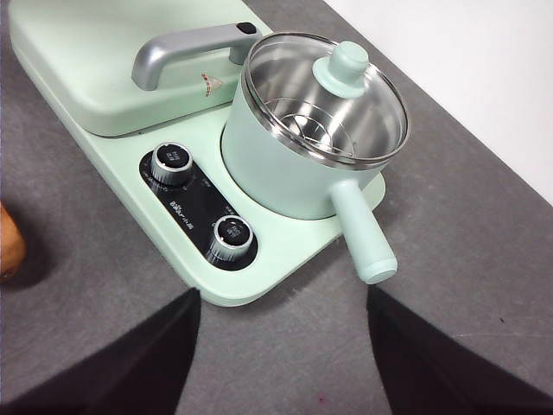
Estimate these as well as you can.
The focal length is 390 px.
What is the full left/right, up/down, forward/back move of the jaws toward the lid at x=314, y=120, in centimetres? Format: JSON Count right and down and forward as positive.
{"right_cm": 3.2, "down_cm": -0.9, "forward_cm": 30.6}
